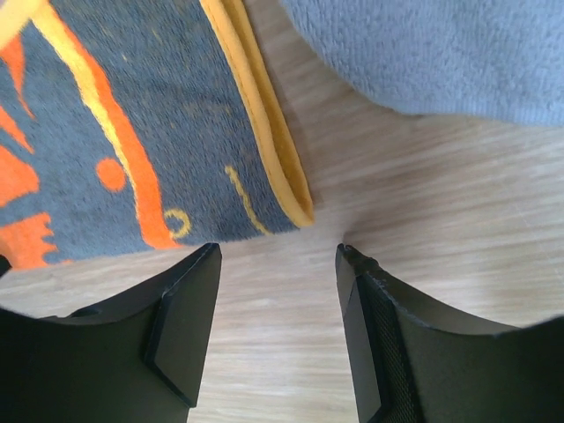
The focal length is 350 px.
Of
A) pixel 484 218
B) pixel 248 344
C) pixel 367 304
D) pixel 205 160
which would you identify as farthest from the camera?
pixel 248 344

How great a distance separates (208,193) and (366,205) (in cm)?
6.7

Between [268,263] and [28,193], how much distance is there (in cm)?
15.4

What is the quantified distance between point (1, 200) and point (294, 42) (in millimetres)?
219

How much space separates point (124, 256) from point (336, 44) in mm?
179

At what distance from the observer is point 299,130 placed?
0.132 m

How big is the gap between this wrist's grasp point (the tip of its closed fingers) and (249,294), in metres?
0.049

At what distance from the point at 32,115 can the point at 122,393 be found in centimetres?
16.8

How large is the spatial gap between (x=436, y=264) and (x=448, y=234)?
0.015m

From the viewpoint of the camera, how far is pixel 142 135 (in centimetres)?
15.3

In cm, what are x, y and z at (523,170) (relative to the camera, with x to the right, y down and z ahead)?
(7.7, -1.3, 10.9)

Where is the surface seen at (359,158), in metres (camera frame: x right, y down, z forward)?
(0.028, -0.020, 0.128)

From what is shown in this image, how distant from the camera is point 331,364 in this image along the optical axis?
190 millimetres

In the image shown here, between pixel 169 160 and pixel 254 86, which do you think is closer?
pixel 254 86

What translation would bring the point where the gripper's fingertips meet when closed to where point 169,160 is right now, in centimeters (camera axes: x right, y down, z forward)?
(-4.8, -4.0, 0.5)

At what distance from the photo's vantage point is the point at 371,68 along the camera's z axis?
4.09 inches

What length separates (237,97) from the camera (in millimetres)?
126

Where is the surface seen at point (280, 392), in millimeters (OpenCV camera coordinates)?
(-2, 117, 222)

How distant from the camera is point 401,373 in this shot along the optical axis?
0.233 feet

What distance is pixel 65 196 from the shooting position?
0.633 feet

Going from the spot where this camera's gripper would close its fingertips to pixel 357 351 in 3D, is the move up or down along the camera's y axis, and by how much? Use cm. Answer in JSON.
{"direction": "down", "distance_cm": 2.8}

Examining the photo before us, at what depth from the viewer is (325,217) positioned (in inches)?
5.73

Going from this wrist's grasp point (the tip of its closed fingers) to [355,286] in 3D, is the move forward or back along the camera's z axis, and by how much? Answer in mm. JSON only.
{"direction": "back", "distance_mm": 35}

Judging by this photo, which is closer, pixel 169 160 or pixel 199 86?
pixel 199 86

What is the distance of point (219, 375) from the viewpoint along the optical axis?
0.790ft

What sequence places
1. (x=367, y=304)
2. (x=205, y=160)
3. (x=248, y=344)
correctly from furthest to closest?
(x=248, y=344)
(x=205, y=160)
(x=367, y=304)

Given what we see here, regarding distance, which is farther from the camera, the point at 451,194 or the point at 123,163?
the point at 123,163
